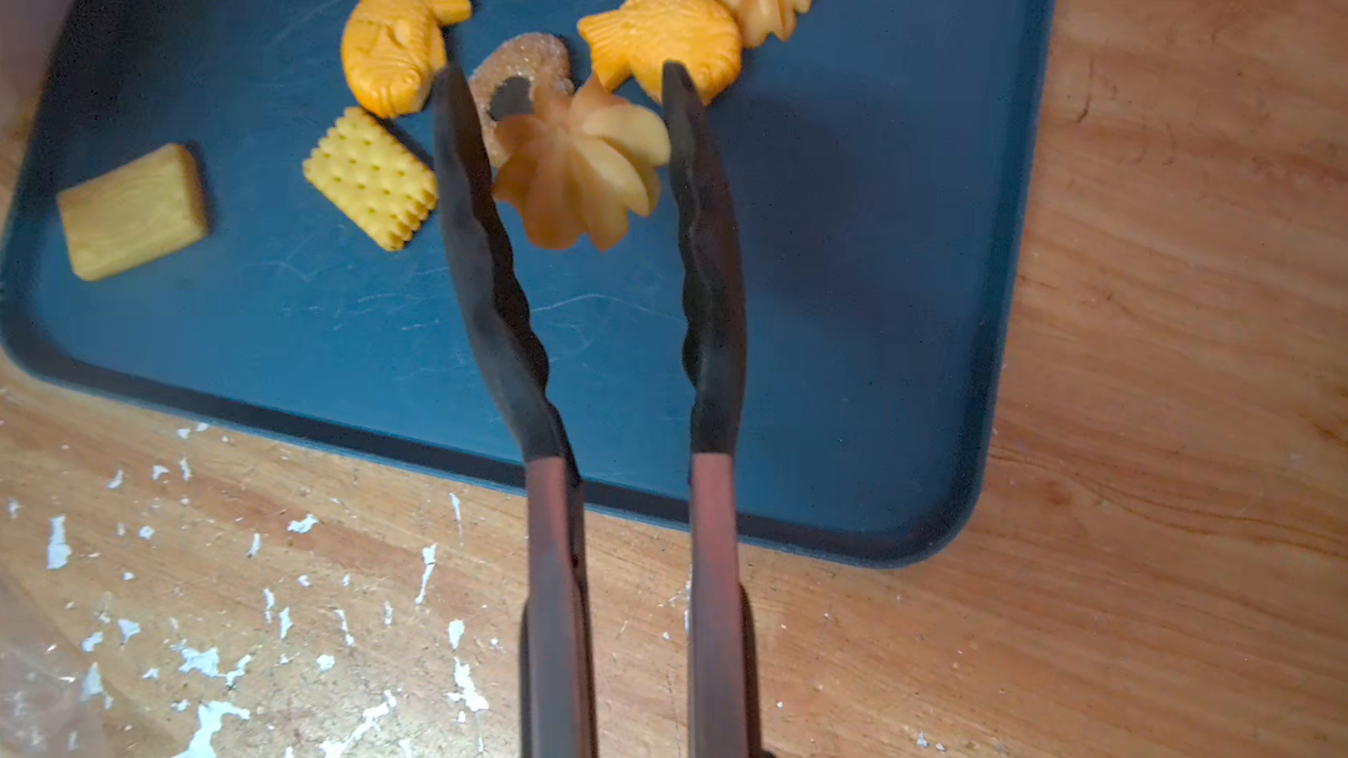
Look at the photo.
- How much does the yellow rectangular cookie at (380, 185) measure along its longest side? No need to be exact.
- 5 cm.
- Would a 6 cm slot accommodate the yellow rectangular cookie at (380, 185) widthwise?
- Yes.
- Please give distance of the fish at (679, 26) from the blue tray at (296, 333). No need to be exact.
- 18 cm.
